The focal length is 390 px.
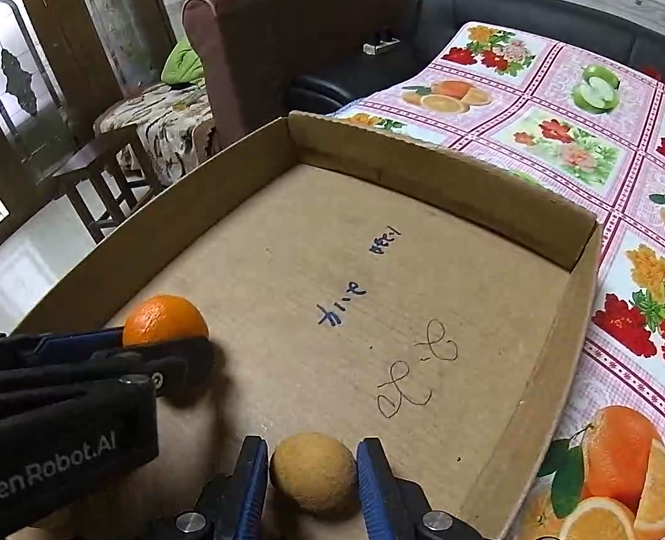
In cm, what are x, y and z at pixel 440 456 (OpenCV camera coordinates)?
(4.0, 6.4, 12.3)

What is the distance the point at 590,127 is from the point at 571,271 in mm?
205

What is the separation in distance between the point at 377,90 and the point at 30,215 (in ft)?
8.434

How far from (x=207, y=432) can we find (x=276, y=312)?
0.062m

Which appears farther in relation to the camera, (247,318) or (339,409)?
(247,318)

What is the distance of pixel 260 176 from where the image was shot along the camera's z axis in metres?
0.248

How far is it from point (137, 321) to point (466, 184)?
6.79 inches

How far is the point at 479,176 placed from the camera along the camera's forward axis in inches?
7.50

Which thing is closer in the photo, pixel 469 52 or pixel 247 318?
pixel 247 318

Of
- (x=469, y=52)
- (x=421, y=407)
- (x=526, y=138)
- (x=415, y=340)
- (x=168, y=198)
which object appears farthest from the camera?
(x=469, y=52)

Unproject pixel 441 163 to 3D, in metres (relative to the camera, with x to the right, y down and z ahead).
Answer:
(0.059, -0.060, 0.202)

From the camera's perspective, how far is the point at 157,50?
2.559 metres

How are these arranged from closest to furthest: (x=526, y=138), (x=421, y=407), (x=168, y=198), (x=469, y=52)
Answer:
(x=421, y=407), (x=168, y=198), (x=526, y=138), (x=469, y=52)

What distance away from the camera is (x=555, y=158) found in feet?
0.841

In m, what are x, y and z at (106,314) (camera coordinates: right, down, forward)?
(-0.122, 0.019, 0.184)

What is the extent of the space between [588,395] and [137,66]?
3.335 metres

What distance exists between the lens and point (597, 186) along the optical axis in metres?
0.232

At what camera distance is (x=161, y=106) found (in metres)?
1.794

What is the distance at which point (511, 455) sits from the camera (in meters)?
0.106

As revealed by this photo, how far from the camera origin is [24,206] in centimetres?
216.5

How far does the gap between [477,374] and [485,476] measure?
0.043m

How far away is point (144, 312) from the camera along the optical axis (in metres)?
0.138
